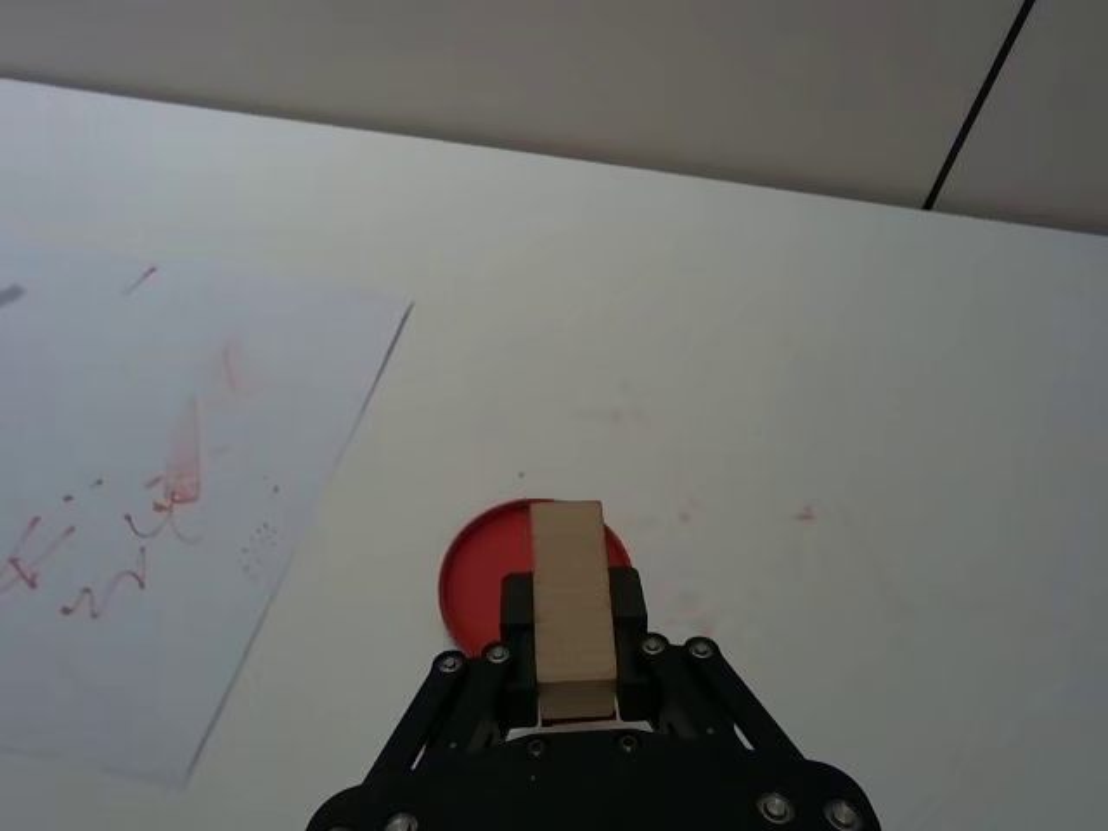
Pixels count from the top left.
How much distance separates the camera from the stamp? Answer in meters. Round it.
0.15 m.
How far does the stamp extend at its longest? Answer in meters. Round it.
0.05 m.
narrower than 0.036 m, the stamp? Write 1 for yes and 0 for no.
1
